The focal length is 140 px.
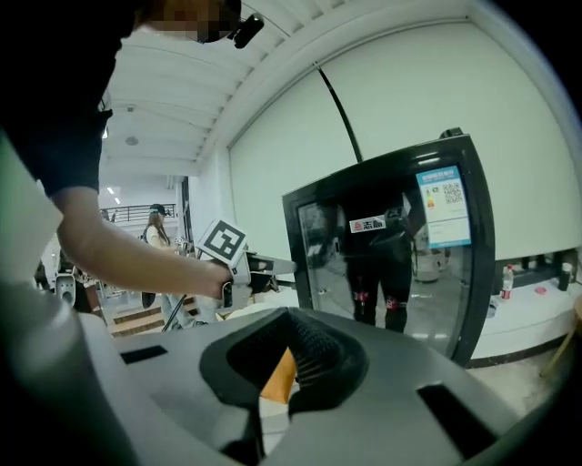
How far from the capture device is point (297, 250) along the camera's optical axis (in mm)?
305

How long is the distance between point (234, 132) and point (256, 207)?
48.58 inches

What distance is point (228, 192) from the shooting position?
72.12 inches

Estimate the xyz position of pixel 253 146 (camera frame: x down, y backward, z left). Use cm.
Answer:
(-109.5, -147.4, 46.3)

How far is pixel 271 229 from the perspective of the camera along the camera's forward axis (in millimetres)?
1420

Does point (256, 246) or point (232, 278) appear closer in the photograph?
point (232, 278)

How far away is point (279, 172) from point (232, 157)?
1115mm

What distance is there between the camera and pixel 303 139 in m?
1.046

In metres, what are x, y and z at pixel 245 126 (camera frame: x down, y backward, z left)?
(-1.484, -1.536, 0.628)

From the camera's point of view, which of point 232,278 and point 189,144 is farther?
point 189,144

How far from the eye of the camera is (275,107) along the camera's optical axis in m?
1.193

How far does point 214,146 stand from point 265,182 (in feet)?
4.398

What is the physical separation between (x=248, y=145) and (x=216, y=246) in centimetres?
183.2

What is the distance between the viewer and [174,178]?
4.441 metres

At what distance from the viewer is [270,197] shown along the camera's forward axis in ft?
4.506

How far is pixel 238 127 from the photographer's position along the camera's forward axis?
1548 mm

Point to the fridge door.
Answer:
(392, 255)
